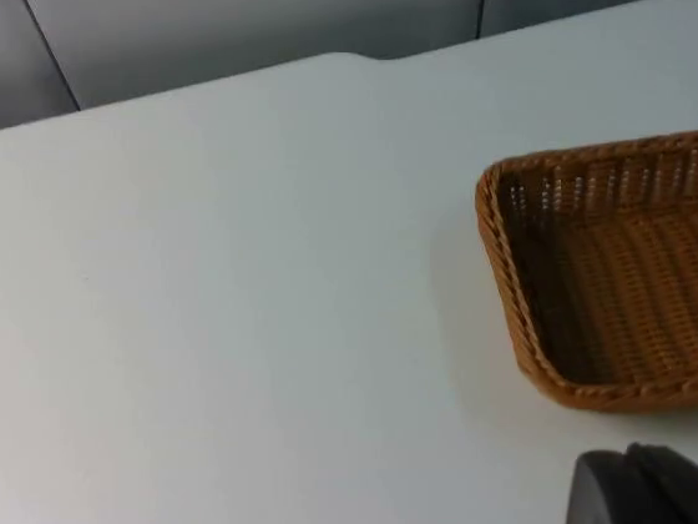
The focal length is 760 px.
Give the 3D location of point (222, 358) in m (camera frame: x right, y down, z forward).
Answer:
(-0.090, 0.069, 0.544)

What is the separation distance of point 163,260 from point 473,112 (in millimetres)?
289

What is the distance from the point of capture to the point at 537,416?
49.9 cm

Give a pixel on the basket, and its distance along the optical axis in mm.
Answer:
(618, 283), 547 mm

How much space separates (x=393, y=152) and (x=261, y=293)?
0.561ft

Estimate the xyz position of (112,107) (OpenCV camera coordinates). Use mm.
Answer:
(-217, -141, 710)

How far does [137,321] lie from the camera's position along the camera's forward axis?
0.57 m

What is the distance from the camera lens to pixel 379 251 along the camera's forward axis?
1.927 ft

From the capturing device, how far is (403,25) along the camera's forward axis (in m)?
0.76

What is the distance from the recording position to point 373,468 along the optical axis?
0.49 m

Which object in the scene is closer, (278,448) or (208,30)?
(278,448)

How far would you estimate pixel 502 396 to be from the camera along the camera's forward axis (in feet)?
1.67

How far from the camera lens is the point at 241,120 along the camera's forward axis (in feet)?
2.25

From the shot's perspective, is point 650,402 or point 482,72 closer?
point 650,402

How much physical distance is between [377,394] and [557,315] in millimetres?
139

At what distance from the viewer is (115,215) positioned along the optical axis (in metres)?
0.63

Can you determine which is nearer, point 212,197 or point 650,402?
point 650,402

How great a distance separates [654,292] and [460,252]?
0.454 ft
